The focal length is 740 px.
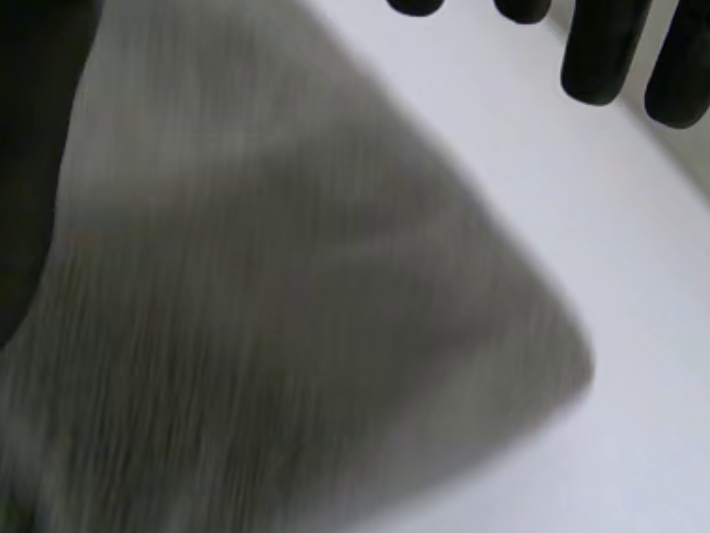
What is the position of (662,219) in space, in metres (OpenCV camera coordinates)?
(0.229, -0.035, 0.540)

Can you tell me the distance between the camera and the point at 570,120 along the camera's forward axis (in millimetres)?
550

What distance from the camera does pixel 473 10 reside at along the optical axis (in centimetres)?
56.2

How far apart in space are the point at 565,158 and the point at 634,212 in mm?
66

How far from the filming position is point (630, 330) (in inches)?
16.89

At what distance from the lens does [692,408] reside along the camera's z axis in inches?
16.32

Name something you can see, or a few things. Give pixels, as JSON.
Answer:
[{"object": "towel", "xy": [255, 343]}]

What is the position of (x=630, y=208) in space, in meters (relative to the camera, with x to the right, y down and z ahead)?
(0.198, -0.042, 0.522)

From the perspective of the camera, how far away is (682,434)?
39.9cm

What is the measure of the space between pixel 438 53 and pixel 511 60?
0.081m

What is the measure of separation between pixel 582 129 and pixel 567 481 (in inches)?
11.71

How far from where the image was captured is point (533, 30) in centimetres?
61.0

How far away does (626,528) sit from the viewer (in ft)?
1.139

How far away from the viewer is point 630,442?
37.9cm
